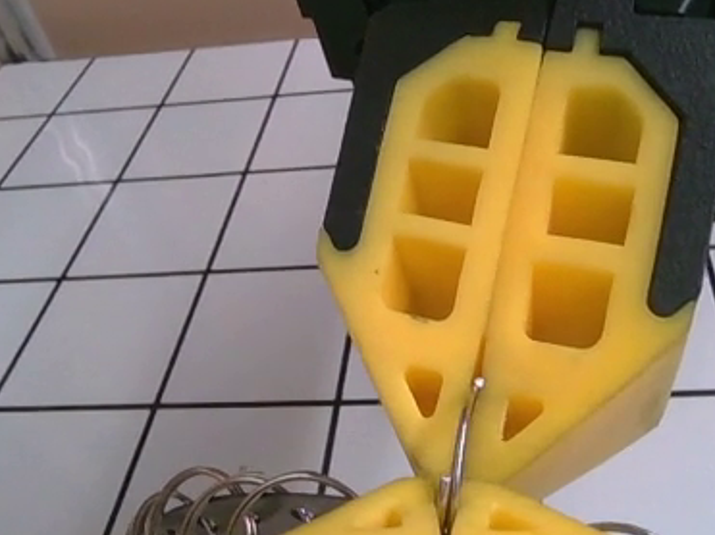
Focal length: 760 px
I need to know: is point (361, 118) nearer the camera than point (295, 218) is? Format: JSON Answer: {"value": true}
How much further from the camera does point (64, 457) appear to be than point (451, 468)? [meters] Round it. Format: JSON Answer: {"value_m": 0.32}
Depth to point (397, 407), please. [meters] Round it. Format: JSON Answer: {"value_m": 0.10}
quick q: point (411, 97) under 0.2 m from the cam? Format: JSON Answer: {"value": true}
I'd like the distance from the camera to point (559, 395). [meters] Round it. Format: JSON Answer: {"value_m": 0.09}
